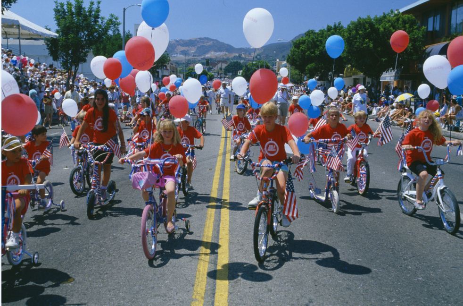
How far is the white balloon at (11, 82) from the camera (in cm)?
562.5
